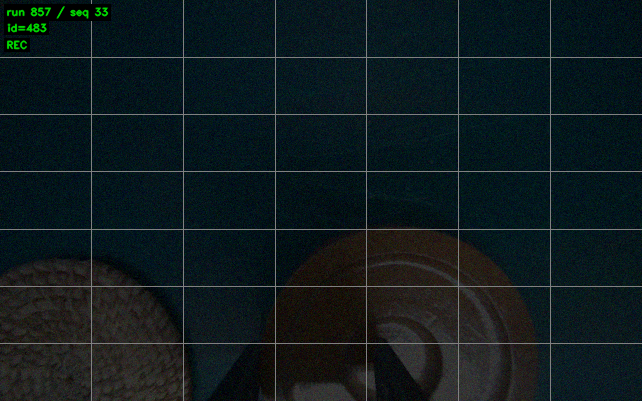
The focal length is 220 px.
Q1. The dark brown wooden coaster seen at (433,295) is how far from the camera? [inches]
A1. 3.3

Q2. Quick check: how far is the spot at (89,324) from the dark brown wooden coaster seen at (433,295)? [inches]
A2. 5.8

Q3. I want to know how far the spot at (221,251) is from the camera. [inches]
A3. 3.9

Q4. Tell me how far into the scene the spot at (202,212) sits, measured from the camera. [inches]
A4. 3.8

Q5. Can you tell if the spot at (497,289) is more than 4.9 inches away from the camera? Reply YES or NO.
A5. NO.

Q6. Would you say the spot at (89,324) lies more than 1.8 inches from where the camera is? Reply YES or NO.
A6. YES.

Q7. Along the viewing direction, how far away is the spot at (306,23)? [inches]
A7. 3.4

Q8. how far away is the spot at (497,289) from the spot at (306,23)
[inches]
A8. 4.6

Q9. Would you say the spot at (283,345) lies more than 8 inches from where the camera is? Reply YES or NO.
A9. NO.

